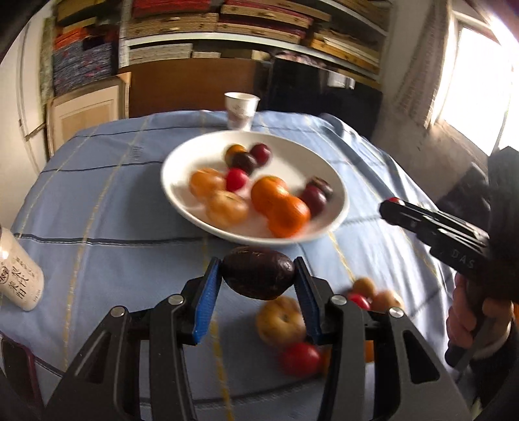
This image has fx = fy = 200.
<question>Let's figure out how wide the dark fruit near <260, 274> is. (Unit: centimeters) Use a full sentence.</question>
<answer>The span of the dark fruit near <260, 274> from edge to edge is 4.1 cm.</answer>
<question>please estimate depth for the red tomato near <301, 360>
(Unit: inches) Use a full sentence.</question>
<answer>The camera sees the red tomato near <301, 360> at a depth of 4.6 in.</answer>
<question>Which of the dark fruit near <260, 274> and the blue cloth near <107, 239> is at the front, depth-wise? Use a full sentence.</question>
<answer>Between the dark fruit near <260, 274> and the blue cloth near <107, 239>, the lens is nearest to the dark fruit.</answer>
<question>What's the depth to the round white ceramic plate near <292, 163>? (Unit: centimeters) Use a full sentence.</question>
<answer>Seen from the camera, the round white ceramic plate near <292, 163> lies at a depth of 34.3 cm.</answer>
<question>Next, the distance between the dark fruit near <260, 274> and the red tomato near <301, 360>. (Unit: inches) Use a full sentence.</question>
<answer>distance from the dark fruit near <260, 274> to the red tomato near <301, 360> is roughly 3.4 in</answer>
